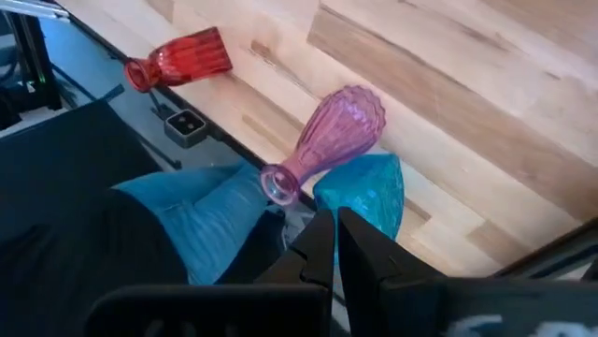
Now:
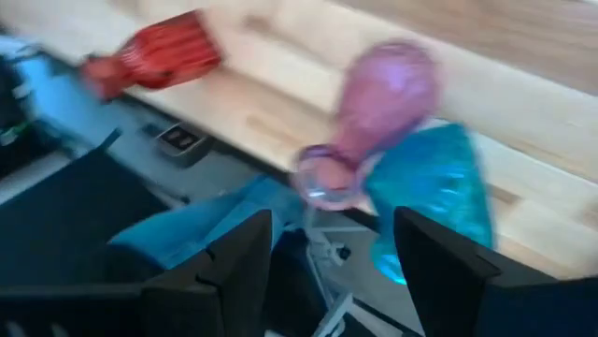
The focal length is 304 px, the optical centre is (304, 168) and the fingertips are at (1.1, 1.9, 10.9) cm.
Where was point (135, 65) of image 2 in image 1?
[164, 68]
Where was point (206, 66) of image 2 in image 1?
[215, 73]
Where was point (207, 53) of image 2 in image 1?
[218, 63]
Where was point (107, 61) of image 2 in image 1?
[142, 62]
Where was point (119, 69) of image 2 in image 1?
[150, 70]
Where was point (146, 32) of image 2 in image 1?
[175, 42]
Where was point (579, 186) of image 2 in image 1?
[469, 215]
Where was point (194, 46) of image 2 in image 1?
[209, 57]
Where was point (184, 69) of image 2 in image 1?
[199, 74]
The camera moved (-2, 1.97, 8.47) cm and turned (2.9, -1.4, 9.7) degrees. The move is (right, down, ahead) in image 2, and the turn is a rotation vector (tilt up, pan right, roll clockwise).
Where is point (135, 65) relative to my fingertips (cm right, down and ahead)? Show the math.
In image 1: (164, 68)
Lens distortion: small
Without the rotation = (164, 68) rotated by (-2.9, 1.4, -9.7) degrees = (161, 109)
Shift in y = 109 - 65 = 44 px
Pixels from centre = 109 - 168 = -59 px
Depth = (focal length × move down - pixels from centre × move ahead) / shift = (304 × 1.97 - (-59) × 8.47) / 44 = (598.88 - (-499.73)) / 44 = 1098.61 / 44 = 25.0 cm
Right of the camera ≈ -14.0 cm
Down from the camera ≈ -8.6 cm
From the fingertips = (right, down, depth) - fingertips = (-14.0, -8.6, 25.0) - (1.1, 1.9, 10.9) = (-15.1, -10.5, 14.1) cm
Between the fingers? no
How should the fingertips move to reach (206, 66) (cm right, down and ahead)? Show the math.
In image 1: (215, 73)
Lens distortion: small
Without the rotation = (215, 73) rotated by (-2.9, 1.4, -9.7) degrees = (211, 105)
Shift in y = 105 - 66 = 39 px
Pixels from centre = 105 - 168 = -63 px
Depth = (focal length × move down - pixels from centre × move ahead) / shift = (304 × 1.97 - (-63) × 8.47) / 39 = (598.88 - (-533.61)) / 39 = 1132.49 / 39 = 29.0 cm
Right of the camera ≈ -9.5 cm
Down from the camera ≈ -9.8 cm
From the fingertips = (right, down, depth) - fingertips = (-9.5, -9.8, 29.0) - (1.1, 1.9, 10.9) = (-10.6, -11.7, 18.1) cm
Between the fingers? no
